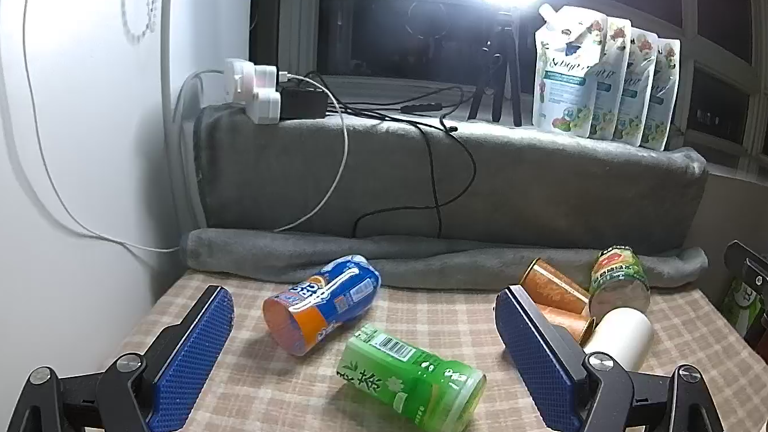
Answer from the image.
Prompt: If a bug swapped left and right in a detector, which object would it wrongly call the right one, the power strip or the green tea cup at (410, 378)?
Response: The power strip

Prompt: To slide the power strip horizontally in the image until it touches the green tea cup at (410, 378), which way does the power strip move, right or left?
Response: Right

